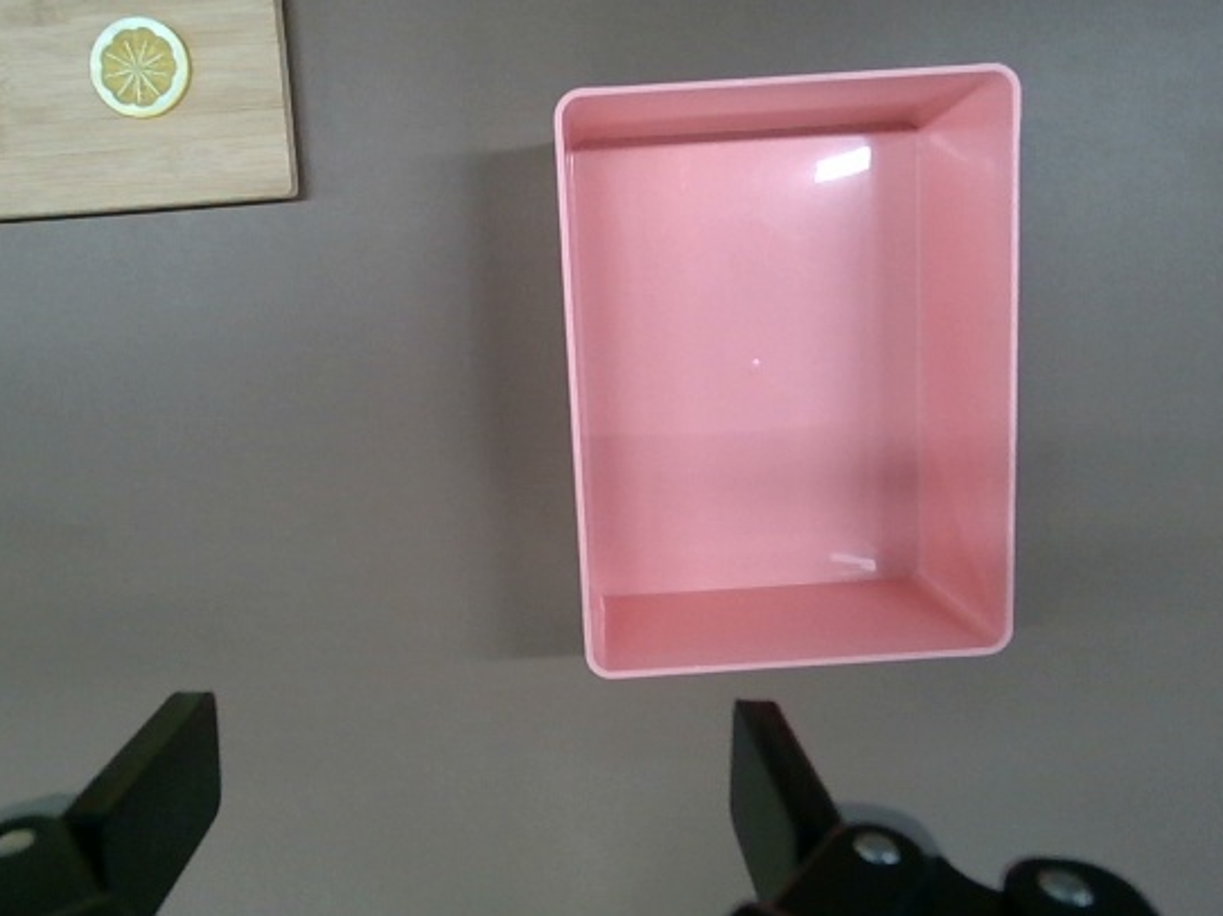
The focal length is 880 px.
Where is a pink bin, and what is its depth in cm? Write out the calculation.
Pixel: (793, 247)
Opposite edges: (572, 384), (1014, 358)
Size in pixels = √((1014 - 572)² + (384 - 358)²) = 443 px
Physical size ≈ 25.2 cm
Depth = focal length · physical size / size in pixels = 880 · 25.2 / 443 = 50.1 cm
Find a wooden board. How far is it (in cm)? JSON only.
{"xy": [66, 156], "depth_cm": 53.7}
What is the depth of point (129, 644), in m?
0.592
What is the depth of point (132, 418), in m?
0.569
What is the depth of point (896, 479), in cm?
57.0
